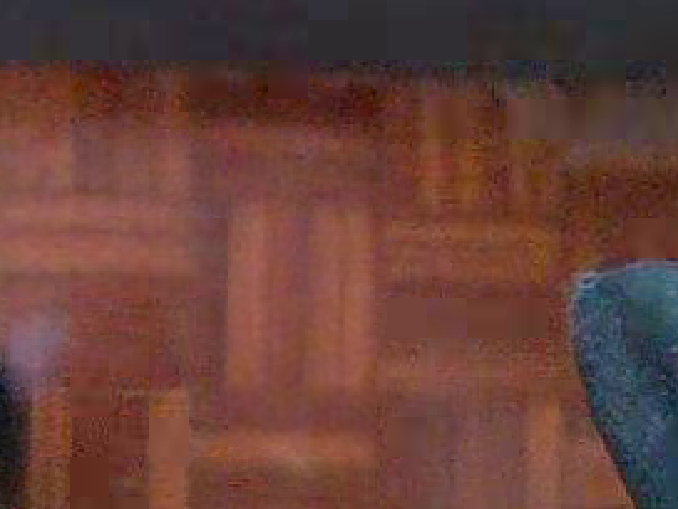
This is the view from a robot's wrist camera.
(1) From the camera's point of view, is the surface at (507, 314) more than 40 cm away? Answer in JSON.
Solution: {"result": true}
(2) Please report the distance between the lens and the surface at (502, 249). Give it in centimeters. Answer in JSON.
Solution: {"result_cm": 71}
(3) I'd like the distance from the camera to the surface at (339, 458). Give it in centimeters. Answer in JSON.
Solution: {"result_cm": 68}
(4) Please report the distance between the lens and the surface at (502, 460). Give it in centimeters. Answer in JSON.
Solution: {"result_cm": 70}
